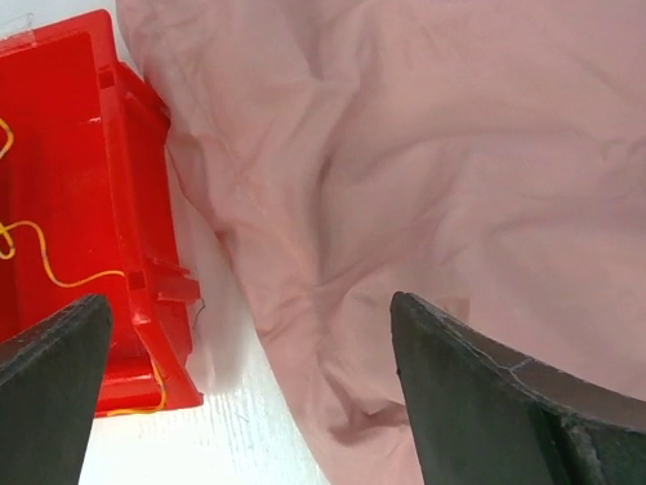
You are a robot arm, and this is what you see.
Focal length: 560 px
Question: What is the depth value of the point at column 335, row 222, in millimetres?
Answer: In camera coordinates, the point at column 335, row 222 has a depth of 261 mm.

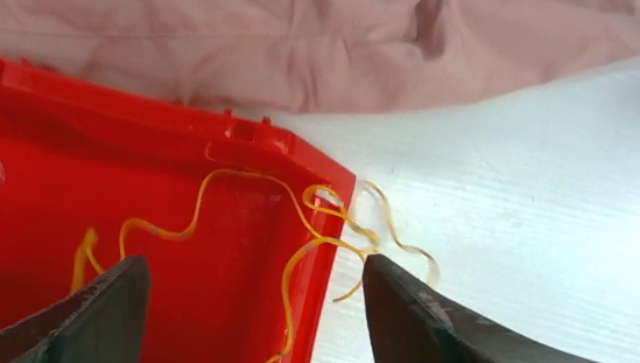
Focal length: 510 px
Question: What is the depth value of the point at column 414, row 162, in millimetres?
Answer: In camera coordinates, the point at column 414, row 162 has a depth of 274 mm.

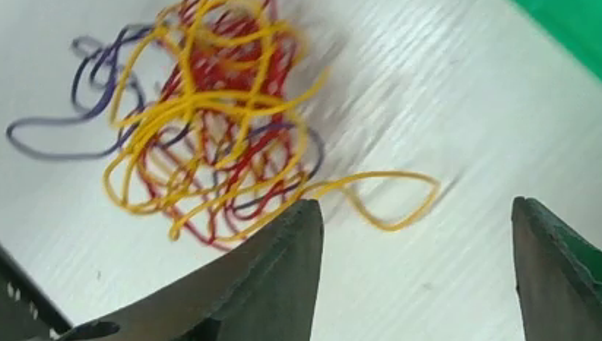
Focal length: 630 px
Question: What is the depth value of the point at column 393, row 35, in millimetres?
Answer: In camera coordinates, the point at column 393, row 35 has a depth of 248 mm.

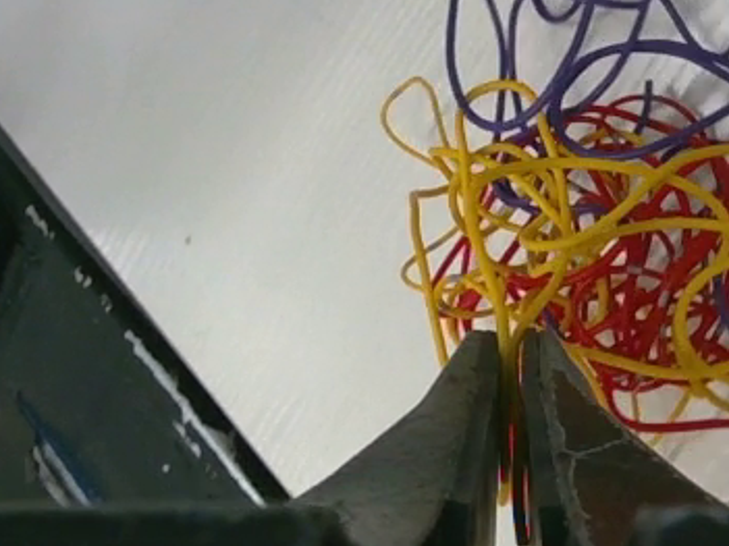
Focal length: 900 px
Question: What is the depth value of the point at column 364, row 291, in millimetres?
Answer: In camera coordinates, the point at column 364, row 291 has a depth of 264 mm.

